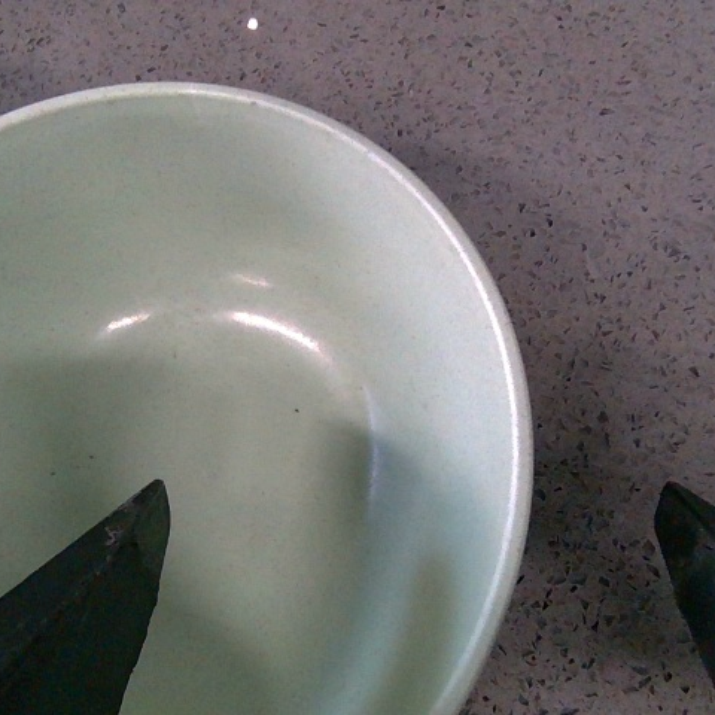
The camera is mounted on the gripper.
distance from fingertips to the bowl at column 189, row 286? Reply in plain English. The gap from the gripper tips to the bowl at column 189, row 286 is around 7.8 centimetres.
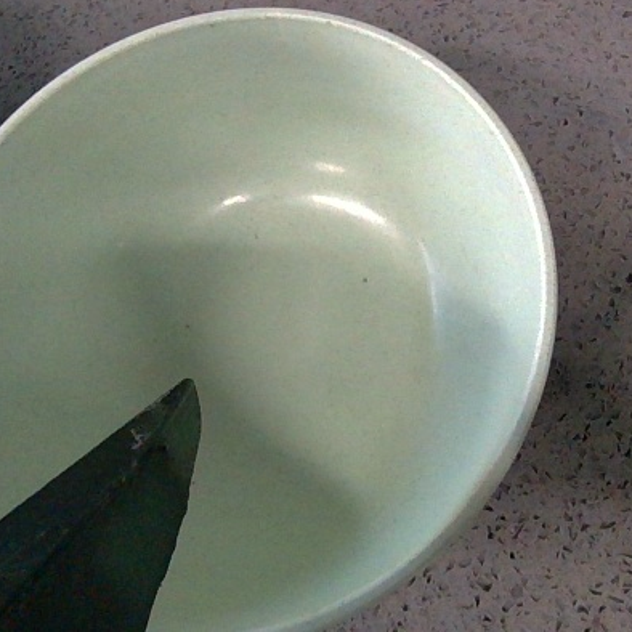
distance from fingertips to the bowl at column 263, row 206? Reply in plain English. The gap from the gripper tips to the bowl at column 263, row 206 is around 10.5 centimetres.
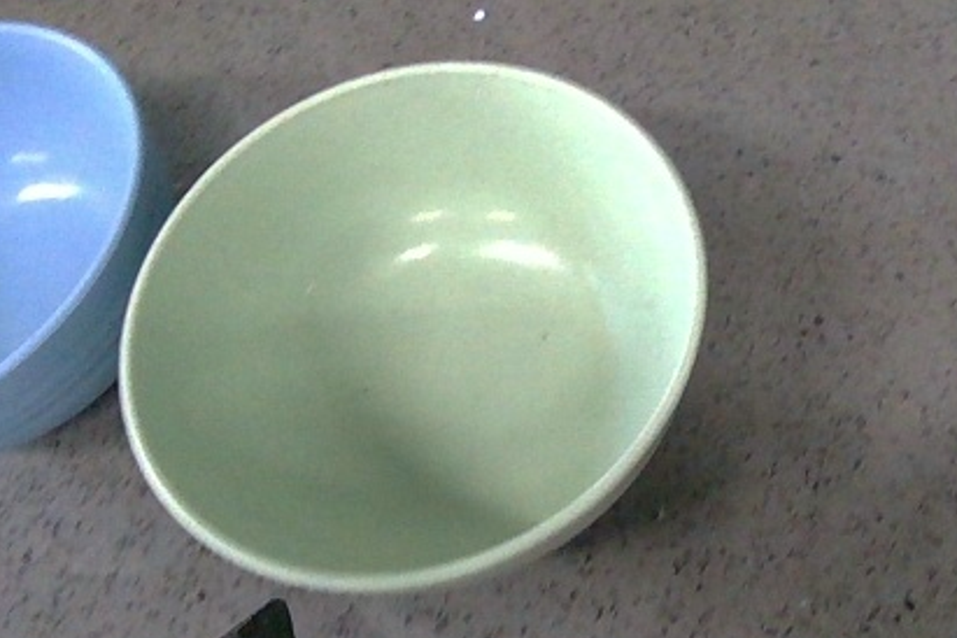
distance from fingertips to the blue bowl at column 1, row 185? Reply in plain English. The gap from the gripper tips to the blue bowl at column 1, row 185 is around 29.2 centimetres.
